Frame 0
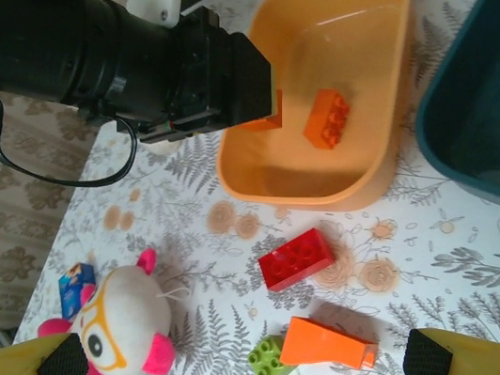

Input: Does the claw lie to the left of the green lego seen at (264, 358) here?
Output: Yep.
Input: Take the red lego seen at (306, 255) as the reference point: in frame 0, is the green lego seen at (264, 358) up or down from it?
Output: down
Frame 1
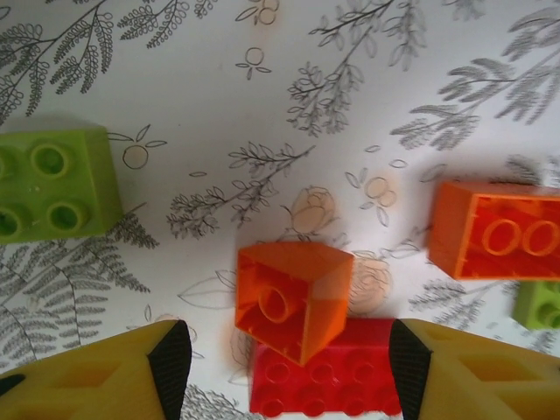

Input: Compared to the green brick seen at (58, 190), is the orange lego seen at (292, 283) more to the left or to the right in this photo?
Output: right
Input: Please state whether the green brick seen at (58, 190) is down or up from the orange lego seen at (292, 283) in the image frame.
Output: up
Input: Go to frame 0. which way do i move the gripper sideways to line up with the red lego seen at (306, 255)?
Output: right
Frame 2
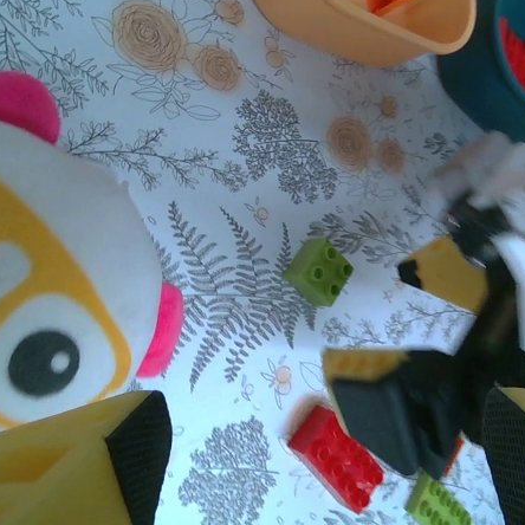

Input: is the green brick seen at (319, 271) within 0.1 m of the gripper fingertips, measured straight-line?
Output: Nope.
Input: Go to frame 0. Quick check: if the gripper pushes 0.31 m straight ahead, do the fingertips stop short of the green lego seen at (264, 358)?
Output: Nope.
